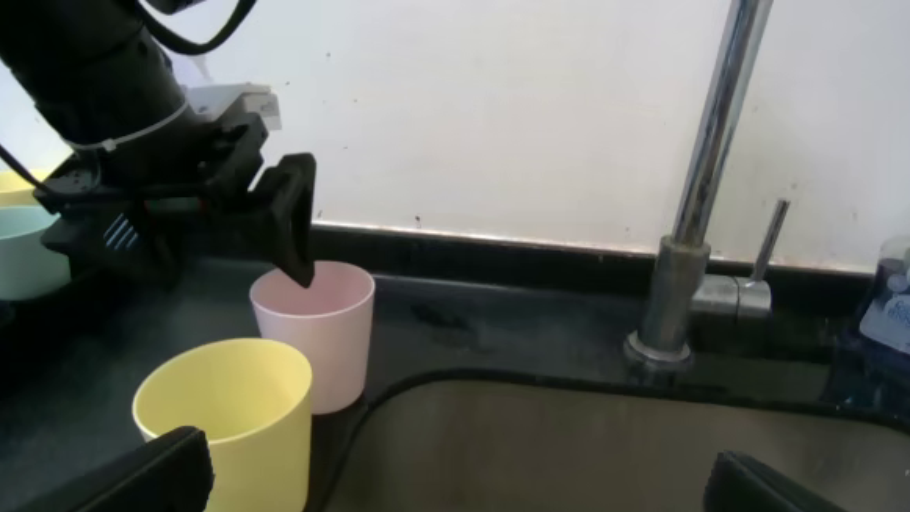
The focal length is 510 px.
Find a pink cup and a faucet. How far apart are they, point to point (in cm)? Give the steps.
Pink cup: pixel (315, 318), depth: about 30.2 cm
Faucet: pixel (688, 290), depth: about 38.3 cm
Gap across the image: about 25.7 cm
Depth gap = 38.3 - 30.2 = 8.1 cm
Straight-line distance = sqrt(gap across the image^2 + depth gap^2) = sqrt(25.7^2 + 8.1^2) = 26.9 cm
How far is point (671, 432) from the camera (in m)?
0.382
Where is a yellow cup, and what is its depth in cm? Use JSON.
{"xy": [232, 385], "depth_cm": 27.9}
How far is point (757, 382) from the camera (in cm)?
39.6
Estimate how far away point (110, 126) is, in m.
0.223
